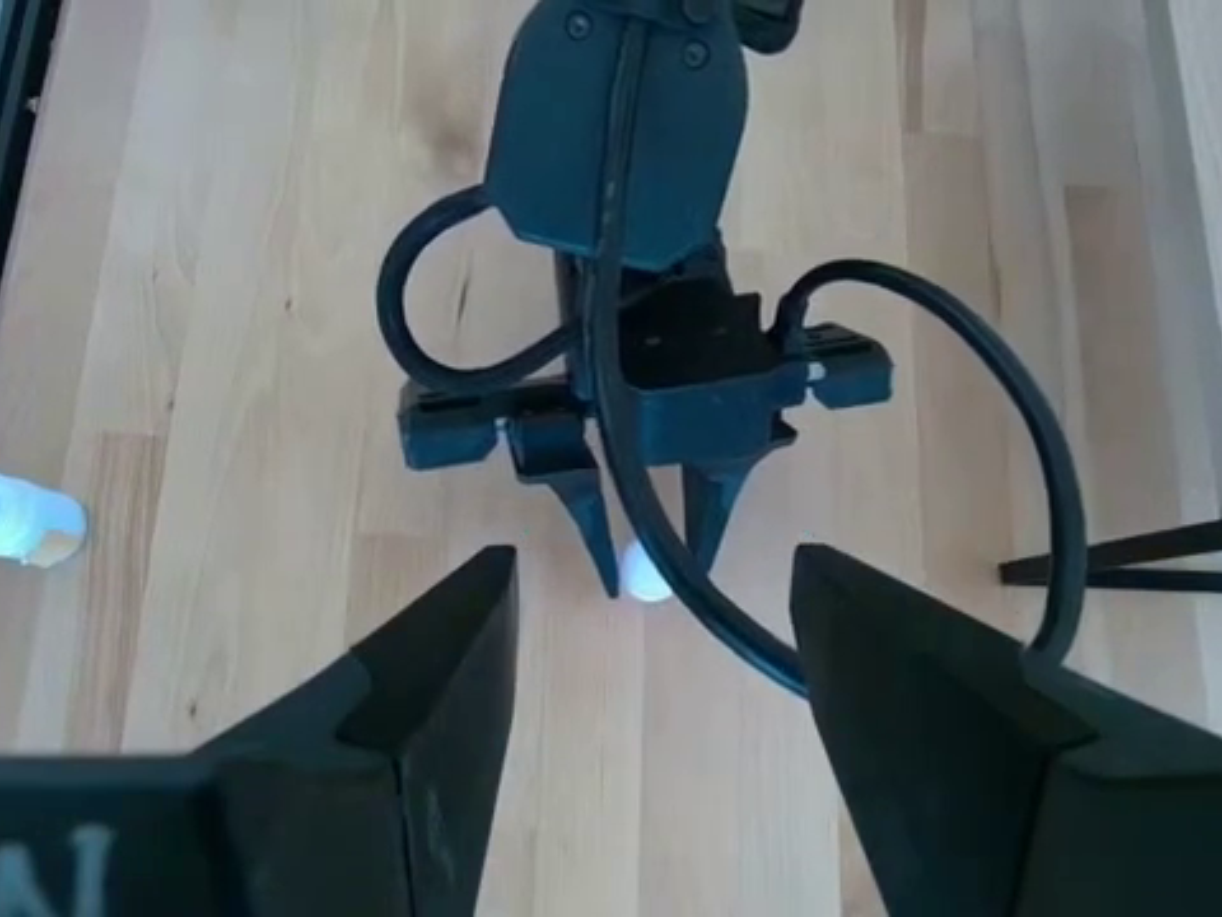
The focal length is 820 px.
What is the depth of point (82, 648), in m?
0.378
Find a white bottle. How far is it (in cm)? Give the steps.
Position in the image: (1, 518)
Edges: (0, 555), (20, 479)
Size in pixels = sqrt((20 - 0)**2 + (555 - 479)**2) = 79 px
True size ~ 3.2 cm
Depth = focal length * true size / size in pixels = 820 * 3.2 / 79 = 33.2 cm
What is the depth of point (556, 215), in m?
0.200
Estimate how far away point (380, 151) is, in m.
0.444
